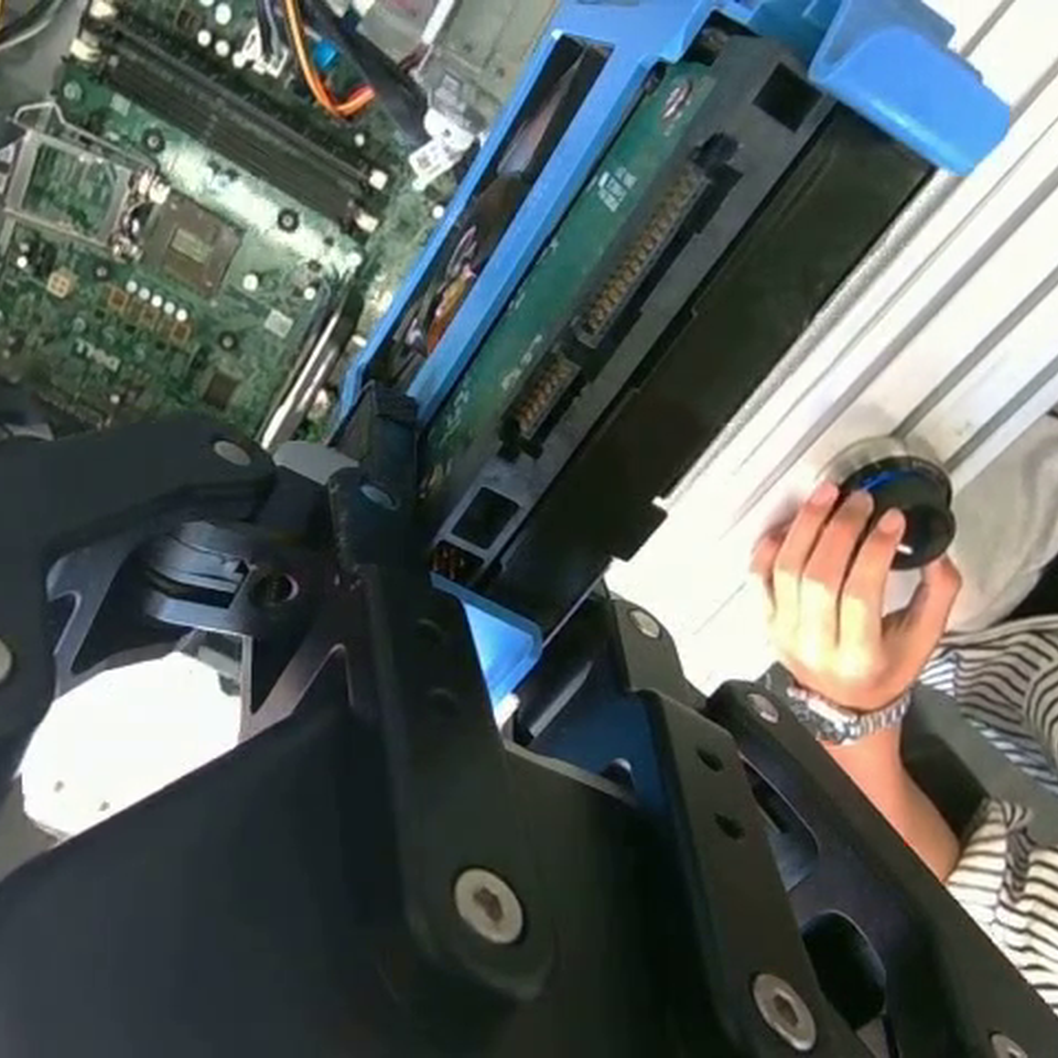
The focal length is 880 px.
Ignore everything else; how wide is the processor chip at 197,243? I need it in mm. Roughly is fine. Answer: 41 millimeters.
